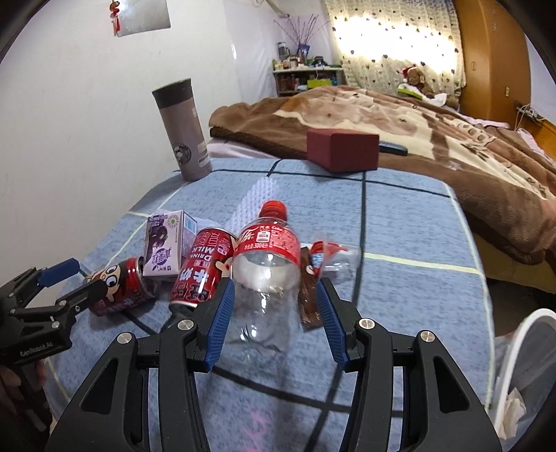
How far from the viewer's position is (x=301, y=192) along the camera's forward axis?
1.022 ft

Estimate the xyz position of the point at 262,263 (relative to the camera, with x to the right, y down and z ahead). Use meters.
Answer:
(-0.007, 0.024, 0.156)

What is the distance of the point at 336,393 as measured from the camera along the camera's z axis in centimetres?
12.1

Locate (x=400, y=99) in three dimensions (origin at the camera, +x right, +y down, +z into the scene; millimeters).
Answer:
(889, -918, 1088)

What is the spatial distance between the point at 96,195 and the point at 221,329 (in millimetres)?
1109

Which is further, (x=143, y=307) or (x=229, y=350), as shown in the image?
(x=143, y=307)

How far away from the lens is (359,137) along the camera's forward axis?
0.30 m

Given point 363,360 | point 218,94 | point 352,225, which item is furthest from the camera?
point 218,94

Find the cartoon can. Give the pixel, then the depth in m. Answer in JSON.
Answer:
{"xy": [118, 287], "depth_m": 0.169}

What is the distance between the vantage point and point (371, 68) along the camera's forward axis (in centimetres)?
165.6

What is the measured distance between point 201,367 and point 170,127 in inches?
15.05

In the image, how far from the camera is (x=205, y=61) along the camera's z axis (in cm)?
109.5

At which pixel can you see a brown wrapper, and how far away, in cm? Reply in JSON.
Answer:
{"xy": [309, 296], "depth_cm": 18.2}

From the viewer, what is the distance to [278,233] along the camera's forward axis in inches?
6.88

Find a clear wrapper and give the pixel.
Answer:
(330, 256)

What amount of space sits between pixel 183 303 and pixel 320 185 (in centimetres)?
25.6

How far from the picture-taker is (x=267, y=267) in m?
0.15

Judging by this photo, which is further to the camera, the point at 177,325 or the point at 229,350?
the point at 229,350

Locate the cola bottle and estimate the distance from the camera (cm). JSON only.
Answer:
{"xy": [266, 264], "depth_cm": 15.6}

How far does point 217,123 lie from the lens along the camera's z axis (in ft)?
2.09

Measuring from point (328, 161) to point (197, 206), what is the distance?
22.0 cm

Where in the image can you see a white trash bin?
(514, 369)
